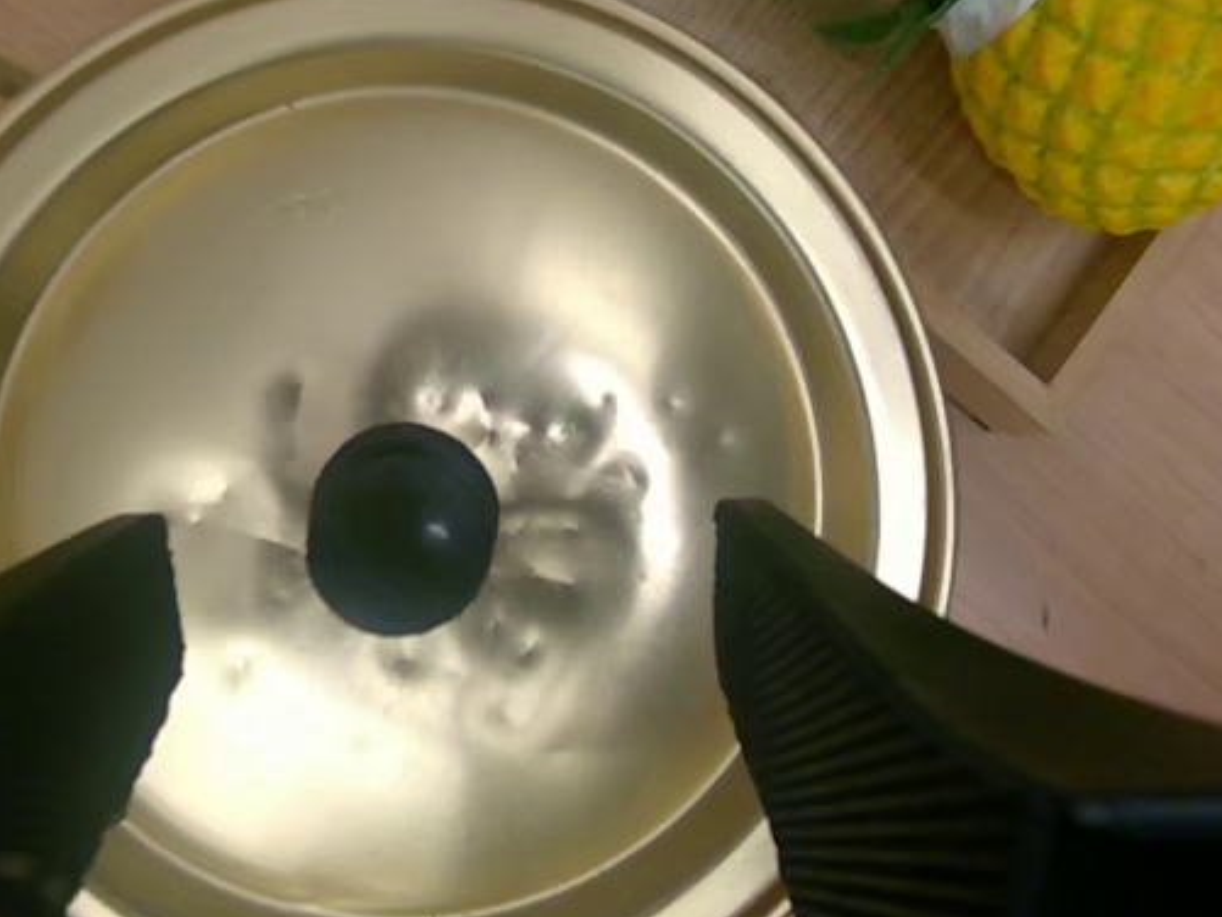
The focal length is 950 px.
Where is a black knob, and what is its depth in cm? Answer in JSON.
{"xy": [406, 513], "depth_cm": 11.7}
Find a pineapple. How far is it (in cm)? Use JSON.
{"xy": [1132, 74], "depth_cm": 18.1}
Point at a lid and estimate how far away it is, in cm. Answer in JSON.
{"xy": [335, 198], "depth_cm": 14.8}
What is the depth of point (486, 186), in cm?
15.0
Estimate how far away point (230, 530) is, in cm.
14.2
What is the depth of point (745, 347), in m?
0.153
